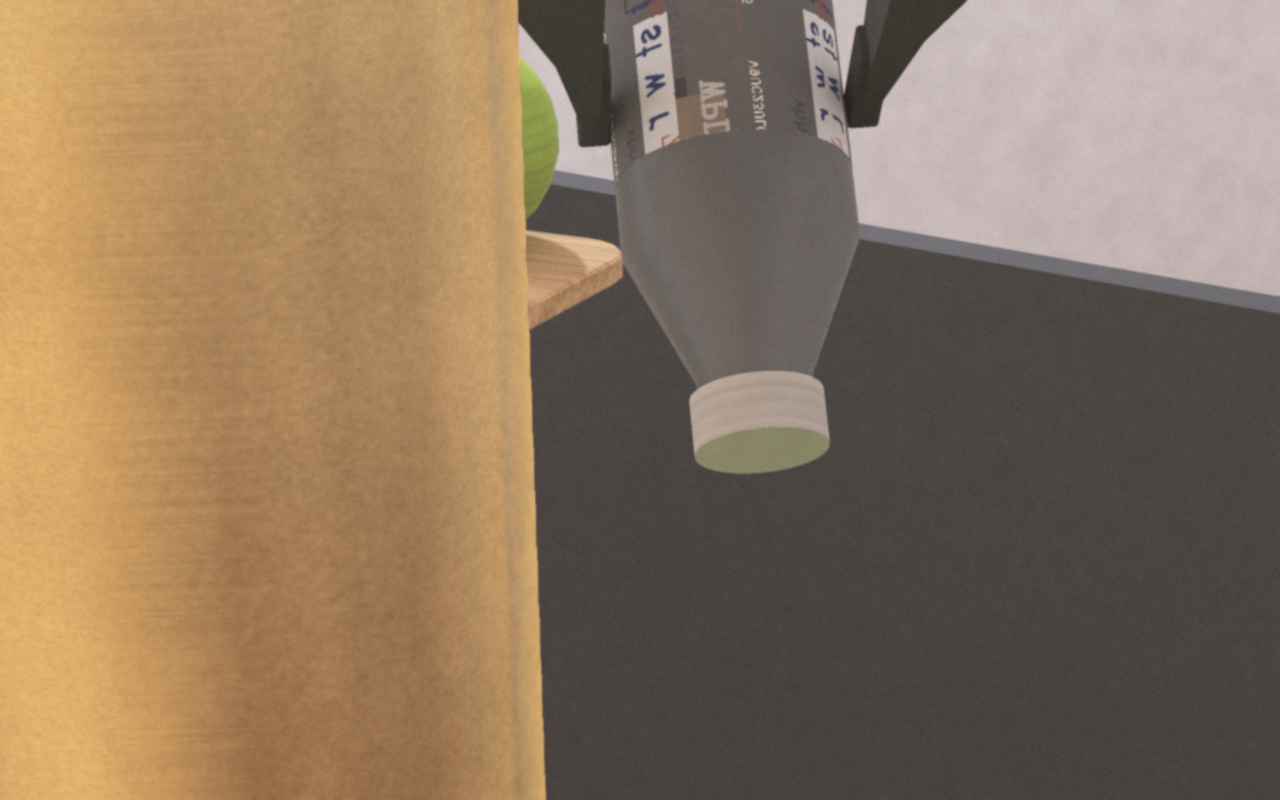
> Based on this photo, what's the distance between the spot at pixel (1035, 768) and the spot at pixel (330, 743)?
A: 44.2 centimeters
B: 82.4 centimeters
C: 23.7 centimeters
B
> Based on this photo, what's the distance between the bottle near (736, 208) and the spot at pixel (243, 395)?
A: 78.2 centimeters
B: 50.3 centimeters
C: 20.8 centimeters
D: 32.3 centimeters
D
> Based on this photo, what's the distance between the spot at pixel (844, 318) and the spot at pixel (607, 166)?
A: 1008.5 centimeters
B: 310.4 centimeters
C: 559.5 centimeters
B
